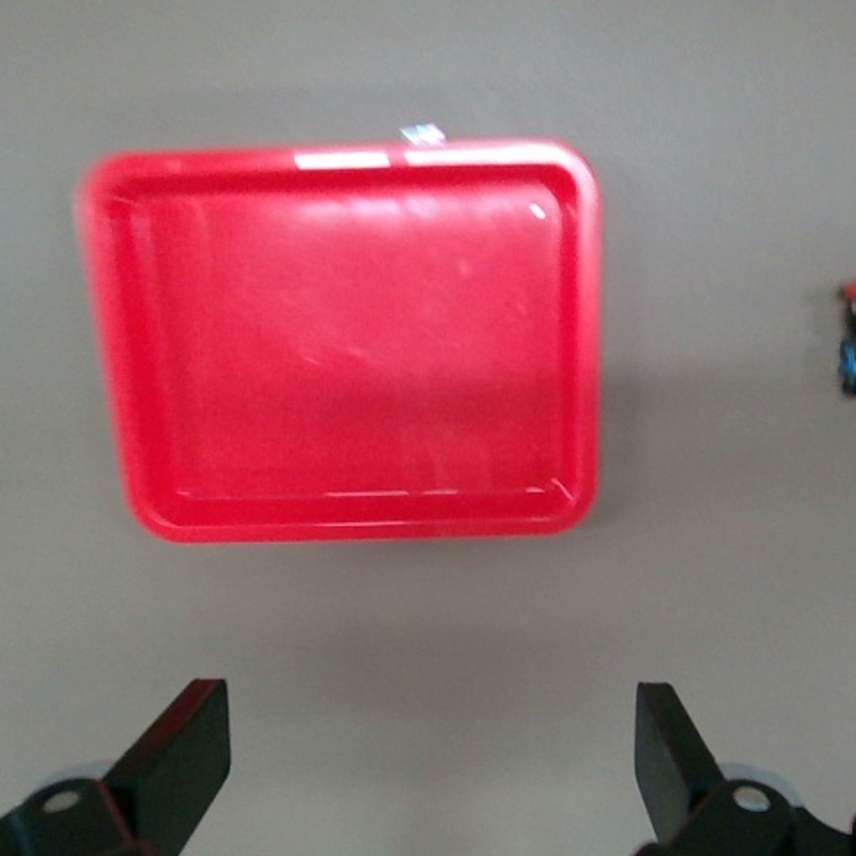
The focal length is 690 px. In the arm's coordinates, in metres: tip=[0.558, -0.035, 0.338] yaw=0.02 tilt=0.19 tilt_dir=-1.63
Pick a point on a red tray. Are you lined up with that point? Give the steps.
Red tray: at (352, 334)
Where the gripper would land: (469, 390)
Offset right in the image: about -0.081 m
Offset up in the image: about 0.042 m
Image right, in the arm's axes = (cos(yaw), sin(yaw)) = (cos(0.02), sin(0.02)) = (1.000, 0.020)
Image up, in the arm's axes = (-sin(yaw), cos(yaw)) = (-0.020, 1.000)
Move = offset right * image right + offset up * image up = -0.081 * (1.000, 0.020) + 0.042 * (-0.020, 1.000) = (-0.082, 0.040) m
Goal = tip + move = (0.558, -0.035) + (-0.082, 0.040) = (0.476, 0.005) m
Length of the move = sqrt((-0.082)^2 + 0.040^2) = 0.091 m
Lined up (within 0.02 m)? 0.091 >= 0.02, so no
